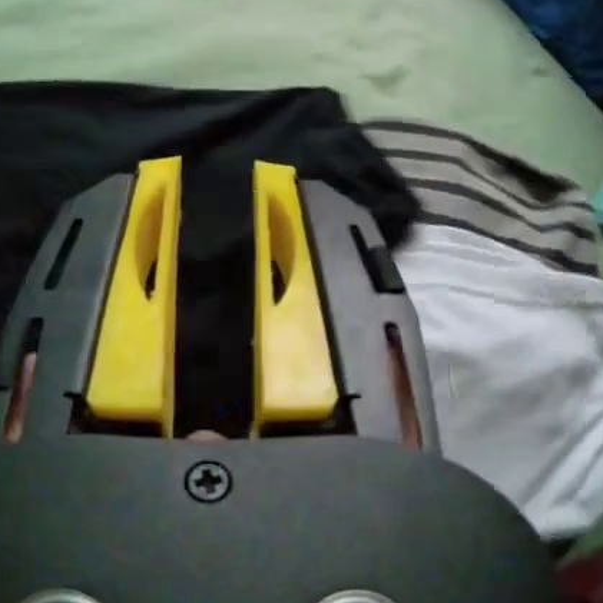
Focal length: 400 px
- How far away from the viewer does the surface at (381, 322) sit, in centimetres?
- I'd say 8.1 cm.
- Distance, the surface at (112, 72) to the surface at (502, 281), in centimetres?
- I get 44.9 cm.
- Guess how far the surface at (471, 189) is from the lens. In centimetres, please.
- Depth: 29.5 cm.
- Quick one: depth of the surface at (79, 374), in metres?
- It's about 0.063 m away.
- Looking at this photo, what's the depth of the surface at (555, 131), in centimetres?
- Maybe 58.4 cm.
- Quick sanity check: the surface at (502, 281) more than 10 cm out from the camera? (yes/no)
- Yes.
